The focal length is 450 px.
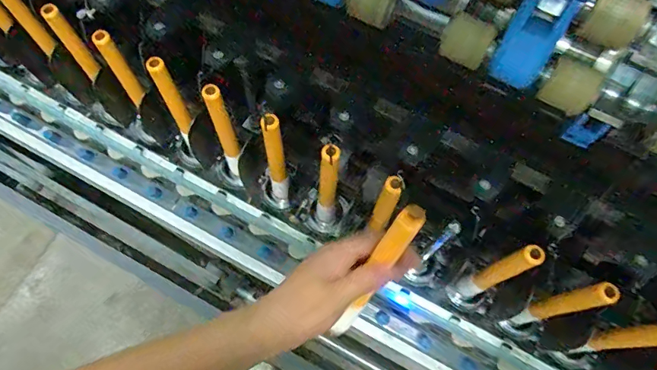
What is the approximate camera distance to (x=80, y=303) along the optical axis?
134.0 centimetres

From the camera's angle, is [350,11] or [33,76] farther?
[33,76]

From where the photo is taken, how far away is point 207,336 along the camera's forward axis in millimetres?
365

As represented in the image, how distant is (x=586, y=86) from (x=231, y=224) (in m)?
0.564

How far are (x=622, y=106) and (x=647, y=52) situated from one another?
0.035 meters

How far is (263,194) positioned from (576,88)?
1.389ft

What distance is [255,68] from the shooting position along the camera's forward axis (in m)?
0.485

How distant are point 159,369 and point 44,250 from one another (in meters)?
1.199

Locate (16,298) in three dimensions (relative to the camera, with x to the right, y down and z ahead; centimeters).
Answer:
(-88.6, 32.0, 127.4)

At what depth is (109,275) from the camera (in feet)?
4.480

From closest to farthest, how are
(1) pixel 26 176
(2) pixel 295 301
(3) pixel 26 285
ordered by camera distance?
(2) pixel 295 301 < (1) pixel 26 176 < (3) pixel 26 285

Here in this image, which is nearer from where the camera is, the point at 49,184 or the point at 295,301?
the point at 295,301

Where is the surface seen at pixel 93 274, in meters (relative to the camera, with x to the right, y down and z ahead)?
(-0.708, 0.269, 1.351)

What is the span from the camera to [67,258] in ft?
4.332

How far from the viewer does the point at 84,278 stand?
134.2 cm

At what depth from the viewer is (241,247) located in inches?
30.12

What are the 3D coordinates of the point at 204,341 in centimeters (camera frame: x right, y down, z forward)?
(-10.1, 12.8, 36.7)

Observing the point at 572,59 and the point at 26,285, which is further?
the point at 26,285

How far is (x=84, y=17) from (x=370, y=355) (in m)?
1.025

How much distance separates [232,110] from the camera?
0.517 m

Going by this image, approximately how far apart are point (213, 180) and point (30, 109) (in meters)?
0.375

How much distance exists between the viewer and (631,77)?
0.925ft

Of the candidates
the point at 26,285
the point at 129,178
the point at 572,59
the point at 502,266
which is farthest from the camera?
the point at 26,285
